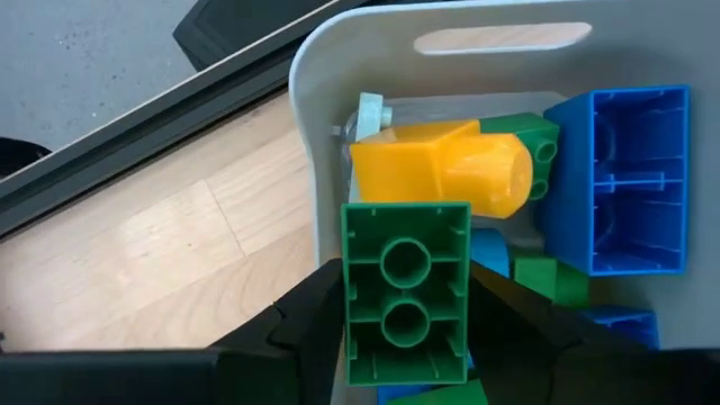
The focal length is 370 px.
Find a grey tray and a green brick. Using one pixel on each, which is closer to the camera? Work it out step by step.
Grey tray: at (327, 68), depth ≈ 11.7 cm
Green brick: at (405, 291), depth ≈ 9.5 cm
Comparison: 9.5 < 11.7
Answer: green brick
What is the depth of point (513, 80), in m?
0.151
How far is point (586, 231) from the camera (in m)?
0.128
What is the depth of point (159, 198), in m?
0.190
